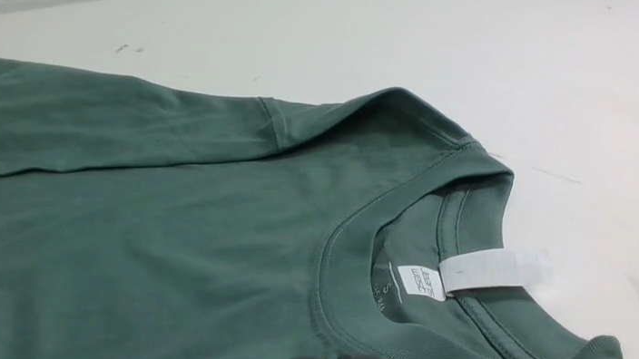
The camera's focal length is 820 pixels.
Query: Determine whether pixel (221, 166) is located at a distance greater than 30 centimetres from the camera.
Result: Yes
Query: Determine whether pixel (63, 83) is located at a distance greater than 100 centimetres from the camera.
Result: No
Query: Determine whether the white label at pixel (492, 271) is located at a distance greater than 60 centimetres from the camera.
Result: No
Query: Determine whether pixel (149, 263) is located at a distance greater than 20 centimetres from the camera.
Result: Yes
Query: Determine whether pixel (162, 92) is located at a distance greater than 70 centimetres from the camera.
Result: No
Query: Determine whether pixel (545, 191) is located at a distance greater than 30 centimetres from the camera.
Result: Yes
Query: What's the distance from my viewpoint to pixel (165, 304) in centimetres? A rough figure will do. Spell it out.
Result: Thirty-seven centimetres
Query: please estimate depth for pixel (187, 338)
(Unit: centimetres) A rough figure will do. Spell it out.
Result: Thirty-four centimetres
